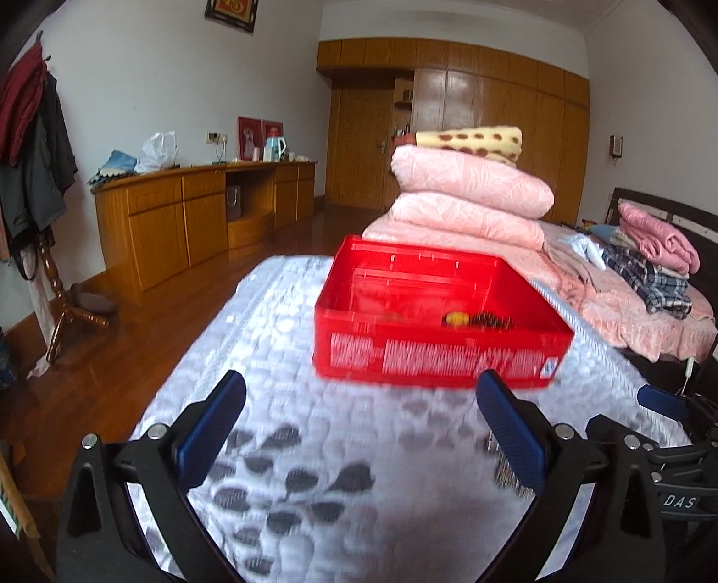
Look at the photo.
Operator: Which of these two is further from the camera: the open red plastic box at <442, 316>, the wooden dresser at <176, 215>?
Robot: the wooden dresser
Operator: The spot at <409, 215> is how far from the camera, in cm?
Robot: around 104.3 centimeters
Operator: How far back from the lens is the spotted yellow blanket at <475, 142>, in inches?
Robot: around 36.1 inches
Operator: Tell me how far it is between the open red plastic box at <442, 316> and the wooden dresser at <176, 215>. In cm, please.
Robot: around 155.1 centimeters
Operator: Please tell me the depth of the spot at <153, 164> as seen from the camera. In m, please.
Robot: around 1.137 meters
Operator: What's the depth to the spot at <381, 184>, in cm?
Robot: around 387.0 centimeters
